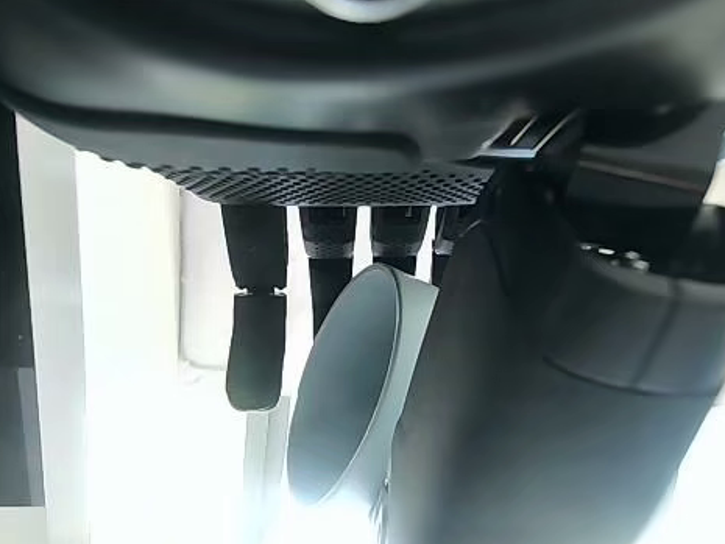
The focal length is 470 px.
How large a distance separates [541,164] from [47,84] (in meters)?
0.06

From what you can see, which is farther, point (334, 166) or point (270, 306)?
point (270, 306)

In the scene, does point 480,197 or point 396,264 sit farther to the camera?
point 396,264

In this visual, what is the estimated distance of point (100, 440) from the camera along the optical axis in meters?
0.45

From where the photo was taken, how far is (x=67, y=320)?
0.39 metres

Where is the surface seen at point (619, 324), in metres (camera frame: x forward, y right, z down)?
(0.051, 0.028, 0.006)

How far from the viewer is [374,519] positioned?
0.10 m

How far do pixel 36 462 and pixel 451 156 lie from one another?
20.95 inches

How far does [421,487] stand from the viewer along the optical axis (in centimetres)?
7.1

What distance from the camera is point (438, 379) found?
6.7cm

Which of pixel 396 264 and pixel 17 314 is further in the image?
pixel 17 314

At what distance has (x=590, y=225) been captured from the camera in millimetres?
56

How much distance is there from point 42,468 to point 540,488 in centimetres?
52.4

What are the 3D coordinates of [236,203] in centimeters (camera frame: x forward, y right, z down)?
(13.1, -3.5, -1.9)

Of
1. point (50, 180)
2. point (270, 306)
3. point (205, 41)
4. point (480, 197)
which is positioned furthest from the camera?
point (50, 180)

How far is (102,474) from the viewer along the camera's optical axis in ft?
1.51

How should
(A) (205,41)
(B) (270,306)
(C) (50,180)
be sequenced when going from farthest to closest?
(C) (50,180) → (B) (270,306) → (A) (205,41)

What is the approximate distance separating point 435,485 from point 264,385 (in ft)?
0.31

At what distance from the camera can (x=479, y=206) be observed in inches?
2.65

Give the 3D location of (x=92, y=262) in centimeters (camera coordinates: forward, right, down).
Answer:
(40.5, -23.3, -0.7)

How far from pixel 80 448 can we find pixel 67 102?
46.9 cm

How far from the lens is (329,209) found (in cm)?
15.0

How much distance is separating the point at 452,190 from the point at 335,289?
74 millimetres
